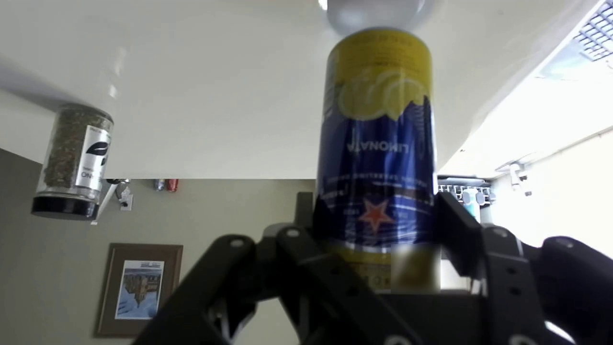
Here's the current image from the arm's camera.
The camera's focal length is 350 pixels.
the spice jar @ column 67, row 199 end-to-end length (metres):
0.093
